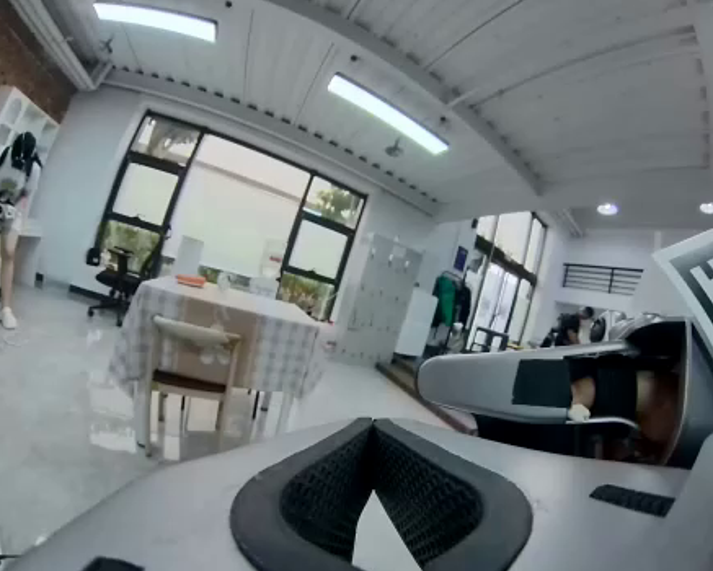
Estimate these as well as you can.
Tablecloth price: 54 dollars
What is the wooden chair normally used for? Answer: It is used for sitting on.
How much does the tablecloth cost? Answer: 54 dollars
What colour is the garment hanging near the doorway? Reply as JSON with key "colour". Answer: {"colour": "green"}
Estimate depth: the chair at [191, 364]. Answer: 0.91 m
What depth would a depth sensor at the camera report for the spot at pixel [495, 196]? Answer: 3.05 m
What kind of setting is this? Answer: A bright indoor room, like a workspace
